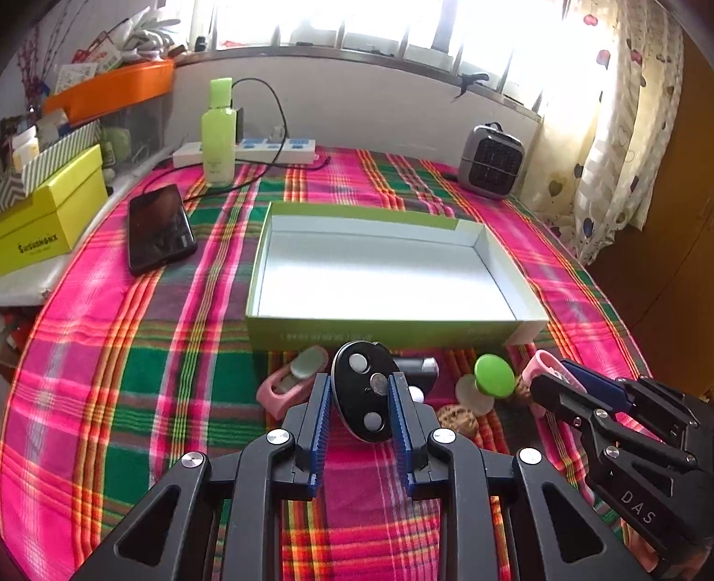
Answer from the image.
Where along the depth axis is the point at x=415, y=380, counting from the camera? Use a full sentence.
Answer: In camera coordinates, the point at x=415, y=380 has a depth of 0.166 metres.
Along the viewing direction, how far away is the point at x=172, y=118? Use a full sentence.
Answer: From the viewpoint of this photo, the point at x=172, y=118 is 0.471 metres away.
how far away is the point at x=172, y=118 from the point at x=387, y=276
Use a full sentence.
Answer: Going straight from the point at x=387, y=276 to the point at x=172, y=118 covers 0.635 metres.
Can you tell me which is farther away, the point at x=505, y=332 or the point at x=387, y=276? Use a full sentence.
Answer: Out of the point at x=505, y=332 and the point at x=387, y=276, the one further from the camera is the point at x=387, y=276.
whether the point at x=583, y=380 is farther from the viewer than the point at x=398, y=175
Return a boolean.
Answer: False
